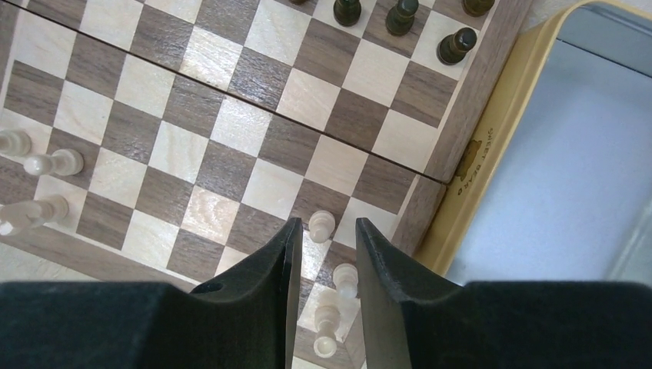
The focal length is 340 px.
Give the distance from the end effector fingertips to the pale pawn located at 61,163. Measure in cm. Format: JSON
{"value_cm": 16.5}
